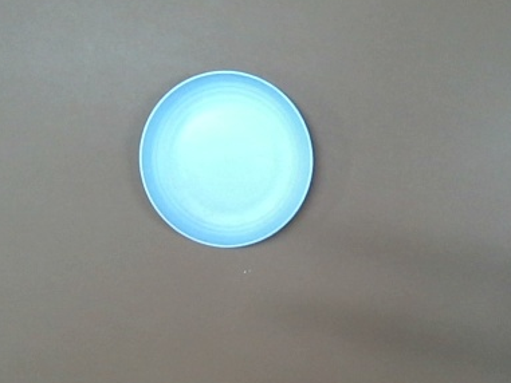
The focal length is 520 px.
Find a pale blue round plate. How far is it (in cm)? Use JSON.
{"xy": [227, 158], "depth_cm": 61.2}
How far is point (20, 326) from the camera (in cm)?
67.7
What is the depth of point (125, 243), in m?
0.647
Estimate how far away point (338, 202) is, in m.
0.626
